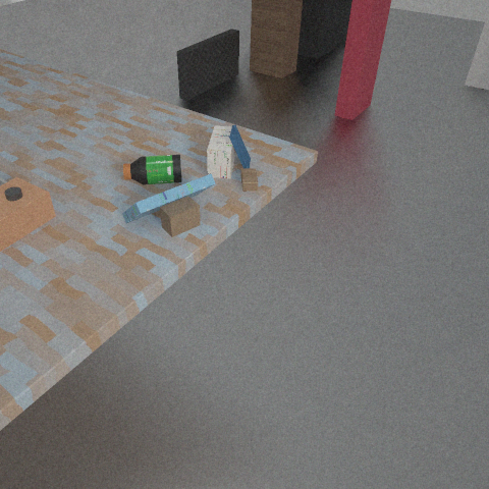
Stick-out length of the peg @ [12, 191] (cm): 1.1
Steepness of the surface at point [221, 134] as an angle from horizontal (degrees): 0
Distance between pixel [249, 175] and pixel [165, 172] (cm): 15.5
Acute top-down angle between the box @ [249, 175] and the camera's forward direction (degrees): 6
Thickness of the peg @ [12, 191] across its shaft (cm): 2.6
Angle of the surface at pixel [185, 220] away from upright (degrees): 0
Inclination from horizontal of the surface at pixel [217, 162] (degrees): 90
